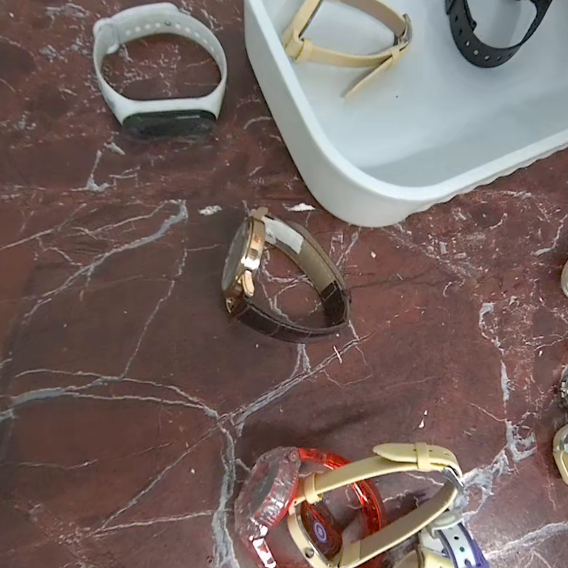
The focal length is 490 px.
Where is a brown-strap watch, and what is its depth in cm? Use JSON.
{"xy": [265, 231], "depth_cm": 23.0}
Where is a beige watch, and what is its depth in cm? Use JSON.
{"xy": [395, 458], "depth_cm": 21.4}
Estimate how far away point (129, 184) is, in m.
0.251
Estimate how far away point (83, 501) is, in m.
0.226
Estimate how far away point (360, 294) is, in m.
0.274
